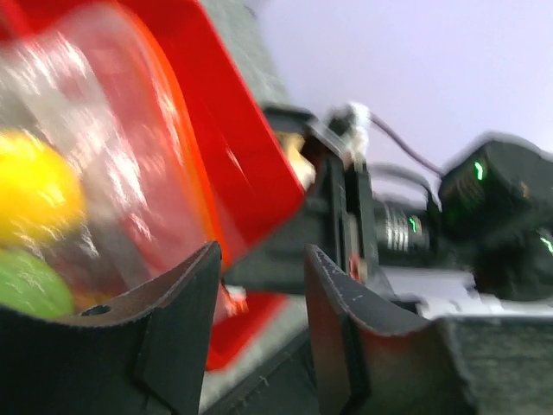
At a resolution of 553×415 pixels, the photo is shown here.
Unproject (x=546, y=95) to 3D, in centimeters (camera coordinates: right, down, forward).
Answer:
(47.1, -19.8, 58.1)

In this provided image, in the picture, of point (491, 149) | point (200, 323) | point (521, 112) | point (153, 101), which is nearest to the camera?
point (200, 323)

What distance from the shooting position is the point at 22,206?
21.4 cm

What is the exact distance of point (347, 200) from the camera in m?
0.249

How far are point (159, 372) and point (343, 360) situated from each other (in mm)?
41

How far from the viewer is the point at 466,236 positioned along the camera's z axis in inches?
9.44

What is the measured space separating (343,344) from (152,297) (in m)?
0.048

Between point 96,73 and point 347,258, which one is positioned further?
point 96,73

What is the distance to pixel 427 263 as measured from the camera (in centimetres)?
25.5

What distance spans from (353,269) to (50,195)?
209 millimetres

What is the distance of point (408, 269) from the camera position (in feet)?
0.853

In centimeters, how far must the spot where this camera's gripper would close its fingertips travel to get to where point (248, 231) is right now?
34.8

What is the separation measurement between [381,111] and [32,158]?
67.3 cm

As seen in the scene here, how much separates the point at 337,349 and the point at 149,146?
0.218 metres

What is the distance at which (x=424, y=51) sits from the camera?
67.1 centimetres

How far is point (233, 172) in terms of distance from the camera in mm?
520

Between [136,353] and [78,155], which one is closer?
[136,353]

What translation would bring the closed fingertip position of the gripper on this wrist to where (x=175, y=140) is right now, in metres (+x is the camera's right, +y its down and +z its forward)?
(-0.065, -0.067, 0.092)

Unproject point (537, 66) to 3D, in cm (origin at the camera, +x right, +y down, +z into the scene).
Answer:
(45.5, -24.9, 58.2)

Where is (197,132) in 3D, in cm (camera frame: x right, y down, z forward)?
(-11.4, -11.2, 49.3)

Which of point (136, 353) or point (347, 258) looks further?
point (347, 258)

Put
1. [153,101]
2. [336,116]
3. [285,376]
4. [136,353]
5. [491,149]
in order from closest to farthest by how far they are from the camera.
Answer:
1. [136,353]
2. [491,149]
3. [153,101]
4. [336,116]
5. [285,376]

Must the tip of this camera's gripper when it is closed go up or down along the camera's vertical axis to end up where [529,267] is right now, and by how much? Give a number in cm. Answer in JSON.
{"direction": "down", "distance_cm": 2.4}

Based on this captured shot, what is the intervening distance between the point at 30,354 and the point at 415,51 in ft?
2.590

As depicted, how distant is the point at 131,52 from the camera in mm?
235

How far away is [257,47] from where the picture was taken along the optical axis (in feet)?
2.545

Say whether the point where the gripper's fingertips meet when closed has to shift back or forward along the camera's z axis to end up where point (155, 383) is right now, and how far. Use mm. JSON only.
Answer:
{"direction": "back", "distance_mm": 77}
